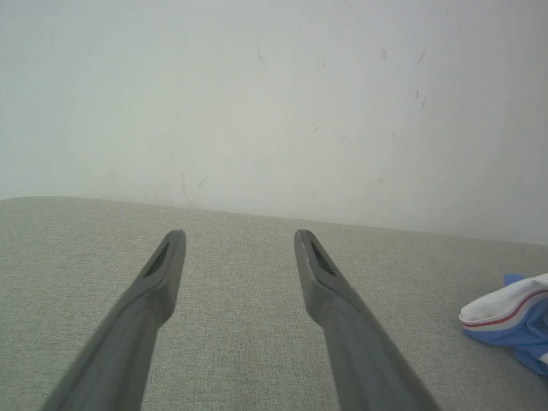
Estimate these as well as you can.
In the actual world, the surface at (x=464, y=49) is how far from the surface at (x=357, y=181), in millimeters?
281
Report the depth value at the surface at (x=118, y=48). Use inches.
16.6
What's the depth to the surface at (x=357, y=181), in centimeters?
58.1
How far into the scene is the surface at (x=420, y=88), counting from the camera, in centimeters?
50.0
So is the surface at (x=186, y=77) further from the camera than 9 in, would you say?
yes
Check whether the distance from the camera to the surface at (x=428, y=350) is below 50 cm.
yes
